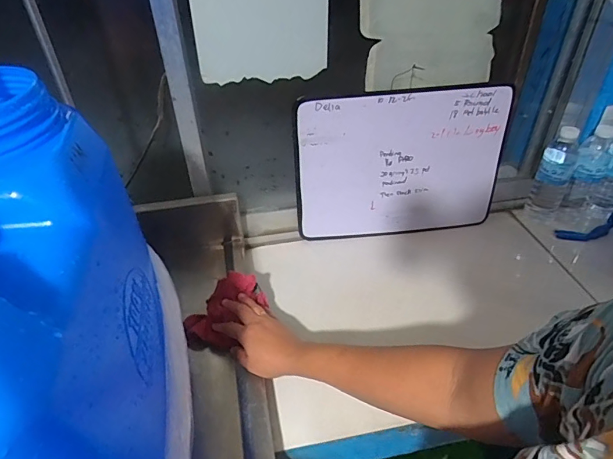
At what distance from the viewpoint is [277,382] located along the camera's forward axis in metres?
0.60

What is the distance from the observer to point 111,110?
29.63 inches

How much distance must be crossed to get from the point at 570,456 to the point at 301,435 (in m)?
0.40

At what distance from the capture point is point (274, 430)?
0.58m

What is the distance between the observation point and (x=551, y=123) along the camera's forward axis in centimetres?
92.9

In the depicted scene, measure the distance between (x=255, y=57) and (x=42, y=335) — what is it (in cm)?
55.3

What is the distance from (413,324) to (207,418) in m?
0.35

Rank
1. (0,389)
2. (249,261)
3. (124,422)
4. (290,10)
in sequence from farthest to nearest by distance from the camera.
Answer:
(249,261)
(290,10)
(124,422)
(0,389)

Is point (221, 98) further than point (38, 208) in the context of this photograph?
Yes

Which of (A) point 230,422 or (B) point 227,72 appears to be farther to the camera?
(B) point 227,72

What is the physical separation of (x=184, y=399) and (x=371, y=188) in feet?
1.76

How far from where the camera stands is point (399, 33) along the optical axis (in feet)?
2.27

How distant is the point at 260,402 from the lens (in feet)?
1.89

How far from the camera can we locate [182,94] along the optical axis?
2.235 ft

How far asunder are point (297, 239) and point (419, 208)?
9.99 inches

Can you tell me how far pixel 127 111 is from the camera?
0.74 meters

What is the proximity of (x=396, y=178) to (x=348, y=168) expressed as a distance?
98mm

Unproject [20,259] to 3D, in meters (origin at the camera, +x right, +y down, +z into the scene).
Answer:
(-0.187, 0.020, 0.284)

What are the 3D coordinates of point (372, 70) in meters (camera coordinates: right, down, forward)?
(0.110, -0.265, 0.723)

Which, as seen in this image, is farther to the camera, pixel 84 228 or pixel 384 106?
pixel 384 106

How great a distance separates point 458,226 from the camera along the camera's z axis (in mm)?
906

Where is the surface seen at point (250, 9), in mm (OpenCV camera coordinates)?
(-78, -311, 614)

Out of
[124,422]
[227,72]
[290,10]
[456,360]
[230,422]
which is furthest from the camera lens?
[227,72]
